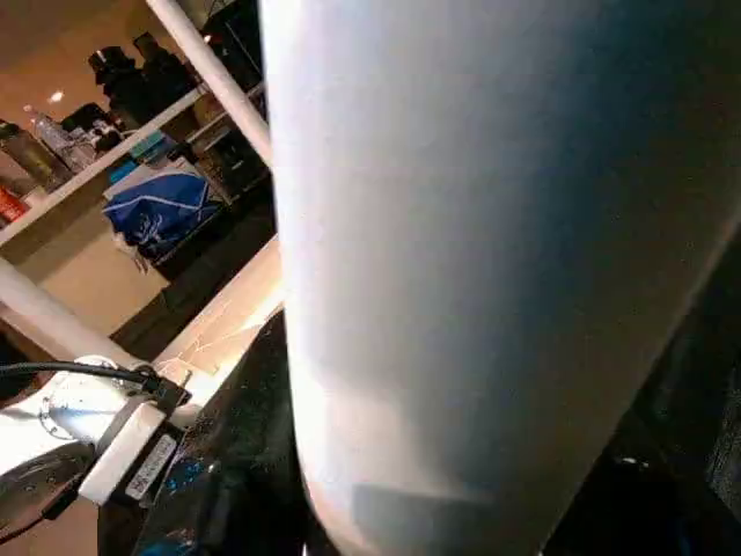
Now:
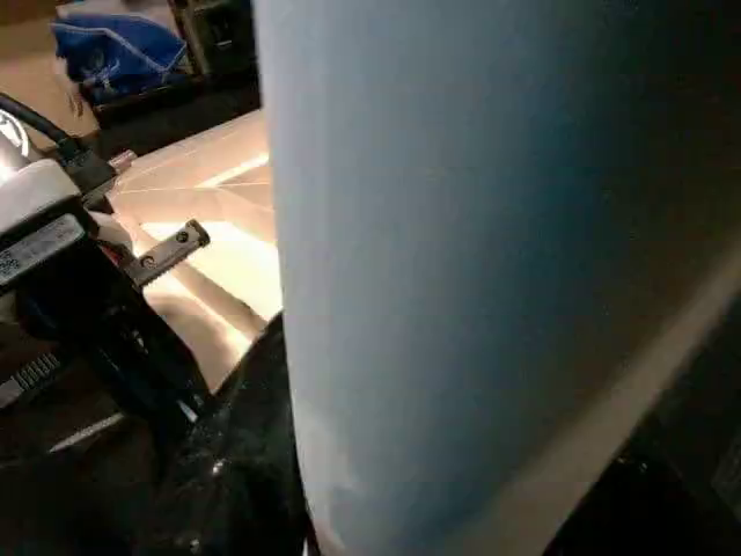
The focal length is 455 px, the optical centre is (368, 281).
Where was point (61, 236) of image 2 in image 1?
[164, 447]
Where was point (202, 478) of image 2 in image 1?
on the gripper
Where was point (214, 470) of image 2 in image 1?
on the gripper
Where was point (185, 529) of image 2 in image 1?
on the gripper
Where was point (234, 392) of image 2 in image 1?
on the gripper
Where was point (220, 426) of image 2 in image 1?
on the gripper
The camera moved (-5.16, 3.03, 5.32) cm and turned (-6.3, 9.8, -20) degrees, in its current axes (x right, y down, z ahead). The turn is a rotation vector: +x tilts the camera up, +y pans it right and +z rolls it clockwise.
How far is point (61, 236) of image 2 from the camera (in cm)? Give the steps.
Match in image 1: (164, 447)
Lens distortion: small
With the camera's turn undone = (164, 447) rotated by (6.3, -9.8, 20) degrees = (29, 309)
Shift in y = 309 - 236 = 73 px
Pixels from centre = 309 - 281 = 28 px
Depth = (focal length · move down - pixels from centre · move ahead) / shift = (455 · 3.03 - 28 · 5.32) / 73 = (1378.65 - 148.96) / 73 = 1229.69 / 73 = 16.8 cm
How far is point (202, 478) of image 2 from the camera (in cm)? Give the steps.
Match in image 1: it moves with the camera, so can't triangulate
Estimated depth ≈ 6.1 cm
